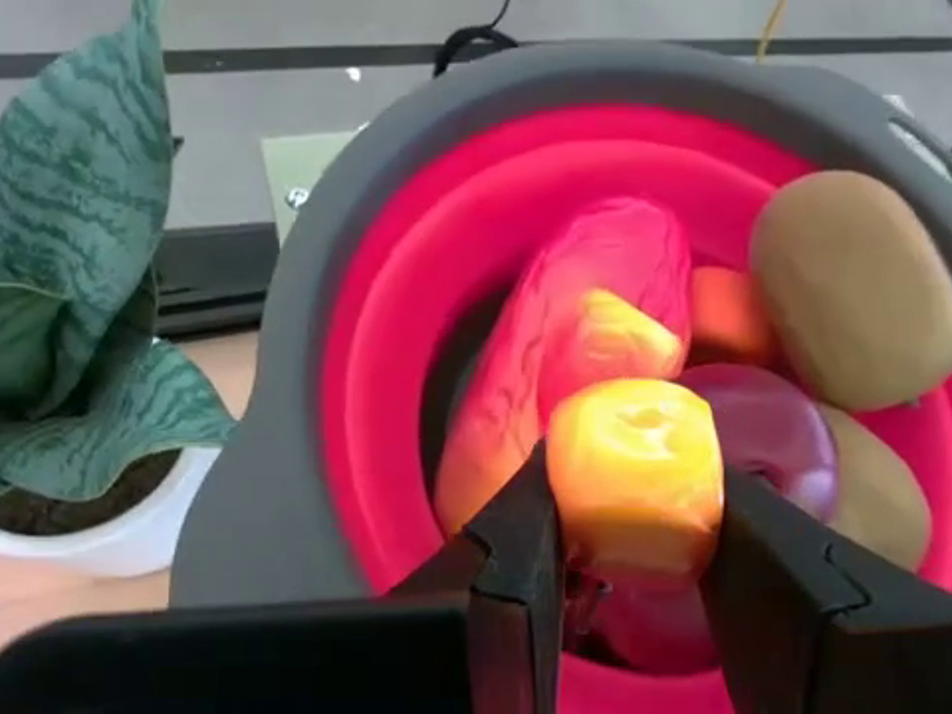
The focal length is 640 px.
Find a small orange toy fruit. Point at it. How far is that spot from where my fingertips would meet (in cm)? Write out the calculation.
Where the fingertips would meet: pixel (629, 475), depth ≈ 11.0 cm
Small orange toy fruit: pixel (633, 445), depth ≈ 8.7 cm
Ahead = object depth - fingertip depth = 8.7 - 11.0 = -2.3 cm
Right of the fingertips ≈ -0.1 cm
Down from the fingertips ≈ -0.8 cm
Total distance = √(ahead² + right² + down²) = √((-2.3)² + (-0.1)² + (-0.8)²) = 2.4 cm
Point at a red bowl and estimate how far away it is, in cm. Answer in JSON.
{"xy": [475, 211], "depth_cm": 18.8}
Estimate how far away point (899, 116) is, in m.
0.21
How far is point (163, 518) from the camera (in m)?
0.26
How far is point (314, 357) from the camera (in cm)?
13.2
